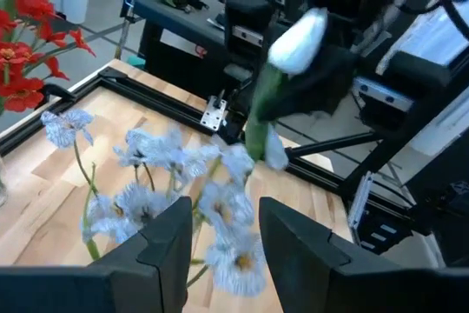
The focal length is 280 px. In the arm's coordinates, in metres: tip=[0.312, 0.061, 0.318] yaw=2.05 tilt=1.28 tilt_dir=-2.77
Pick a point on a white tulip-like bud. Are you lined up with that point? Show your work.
White tulip-like bud: pixel (297, 41)
Going straight down, the gripper lands: below the image
Error right in the image ≈ 0.046 m
Error up in the image ≈ 0.140 m
Image right, in the arm's axes = (cos(yaw), sin(yaw)) = (cos(2.05), sin(2.05)) = (-0.461, 0.887)
Image up, in the arm's axes = (-sin(yaw), cos(yaw)) = (-0.887, -0.461)
Move = error right × image right + error up × image up = 0.046 × (-0.461, 0.887) + 0.140 × (-0.887, -0.461) = (-0.145, -0.024) m
Goal = tip + move = (0.312, 0.061) + (-0.145, -0.024) = (0.167, 0.037) m
Length of the move = √((-0.145)² + (-0.024)²) = 0.147 m
Lined up (within 0.02 m)? 0.147 ≥ 0.02, so no
